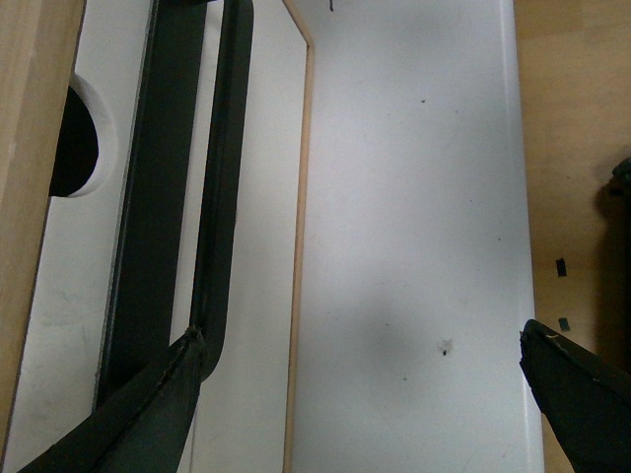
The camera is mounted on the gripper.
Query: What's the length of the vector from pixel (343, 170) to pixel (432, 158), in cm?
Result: Approx. 6.7 cm
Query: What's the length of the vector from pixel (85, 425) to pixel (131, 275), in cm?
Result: Approx. 7.4 cm
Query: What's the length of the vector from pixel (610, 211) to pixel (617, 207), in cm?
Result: Approx. 1.6 cm
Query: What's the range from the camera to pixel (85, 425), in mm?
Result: Approx. 68 mm
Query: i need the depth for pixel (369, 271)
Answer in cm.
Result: Approx. 28.4 cm
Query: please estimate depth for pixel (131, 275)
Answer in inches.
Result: Approx. 5.4 in
